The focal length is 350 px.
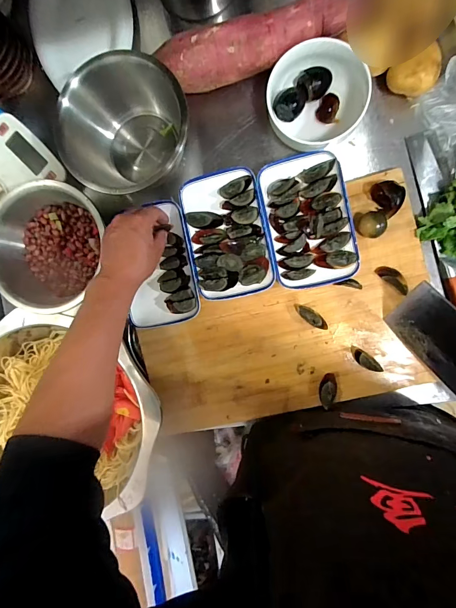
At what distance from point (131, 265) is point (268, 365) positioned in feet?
0.861

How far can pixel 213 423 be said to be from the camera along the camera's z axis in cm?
56.7

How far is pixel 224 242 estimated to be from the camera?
20.33 inches

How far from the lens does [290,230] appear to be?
0.511 m

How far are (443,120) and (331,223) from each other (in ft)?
0.741

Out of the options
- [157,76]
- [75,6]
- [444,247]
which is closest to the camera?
[157,76]

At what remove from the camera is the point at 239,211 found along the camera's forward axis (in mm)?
524

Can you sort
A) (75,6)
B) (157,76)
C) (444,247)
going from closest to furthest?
1. (157,76)
2. (444,247)
3. (75,6)

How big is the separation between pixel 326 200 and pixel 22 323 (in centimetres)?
49.1

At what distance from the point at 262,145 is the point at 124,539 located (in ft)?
2.763

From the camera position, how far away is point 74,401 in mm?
361

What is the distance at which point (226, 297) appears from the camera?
52.8 cm

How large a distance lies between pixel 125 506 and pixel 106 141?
0.571m

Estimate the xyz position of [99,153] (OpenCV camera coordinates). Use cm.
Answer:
(-20.6, -24.1, 55.3)

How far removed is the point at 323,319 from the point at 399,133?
12.09 inches

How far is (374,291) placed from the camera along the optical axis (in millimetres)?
514

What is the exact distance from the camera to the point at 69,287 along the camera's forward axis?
1.930 feet

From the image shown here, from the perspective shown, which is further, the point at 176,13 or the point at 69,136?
the point at 176,13

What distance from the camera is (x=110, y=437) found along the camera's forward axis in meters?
0.563

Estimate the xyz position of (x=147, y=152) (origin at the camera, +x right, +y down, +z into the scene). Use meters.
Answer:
(-0.140, -0.264, 0.603)

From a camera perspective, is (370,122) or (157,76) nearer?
(157,76)

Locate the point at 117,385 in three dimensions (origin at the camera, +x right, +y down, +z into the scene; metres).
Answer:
(-0.180, 0.132, 0.560)
